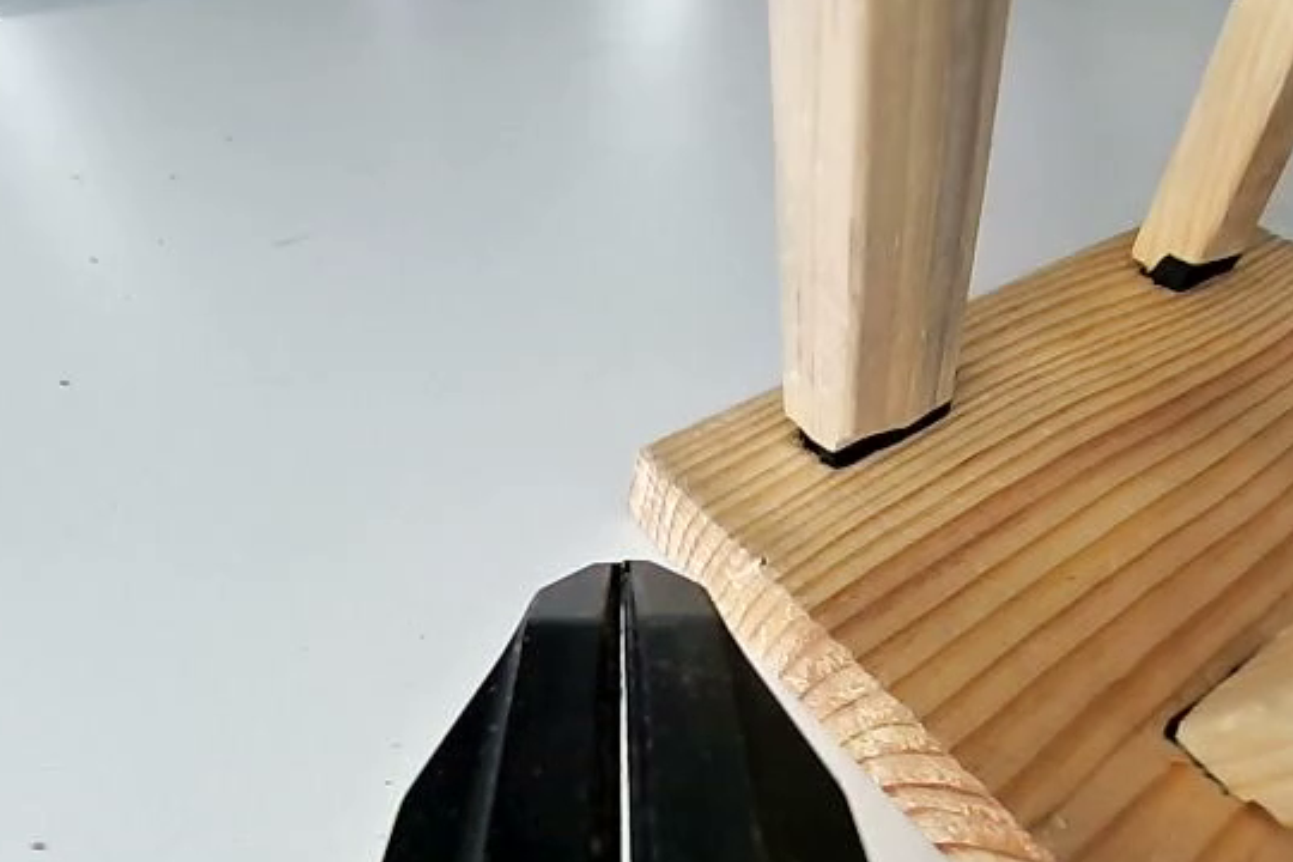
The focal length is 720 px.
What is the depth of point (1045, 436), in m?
0.17
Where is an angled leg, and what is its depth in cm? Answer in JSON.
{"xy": [889, 1], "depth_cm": 10.3}
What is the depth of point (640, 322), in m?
0.23
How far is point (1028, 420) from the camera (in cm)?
16.8
